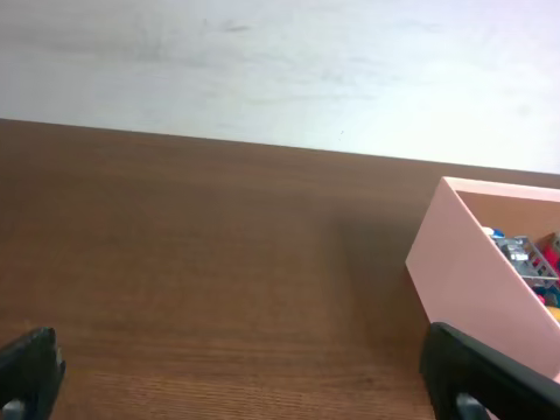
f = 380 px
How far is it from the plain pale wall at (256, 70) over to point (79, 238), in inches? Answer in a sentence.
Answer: Measured point to point, the plain pale wall at (256, 70) and point (79, 238) are 13.6 in apart.
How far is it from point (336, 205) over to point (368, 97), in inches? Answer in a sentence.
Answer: Measured point to point, point (336, 205) and point (368, 97) are 8.0 in apart.
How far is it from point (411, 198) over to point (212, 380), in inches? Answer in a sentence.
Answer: Measured point to point, point (411, 198) and point (212, 380) are 14.7 in apart.
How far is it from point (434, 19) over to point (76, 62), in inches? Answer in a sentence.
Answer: Measured point to point, point (434, 19) and point (76, 62) are 20.2 in apart.
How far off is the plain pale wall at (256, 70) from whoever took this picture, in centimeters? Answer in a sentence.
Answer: Relative to the camera, the plain pale wall at (256, 70) sits at a depth of 55.8 cm.
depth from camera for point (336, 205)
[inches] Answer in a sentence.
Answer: Point (336, 205) lies at roughly 19.2 in from the camera.
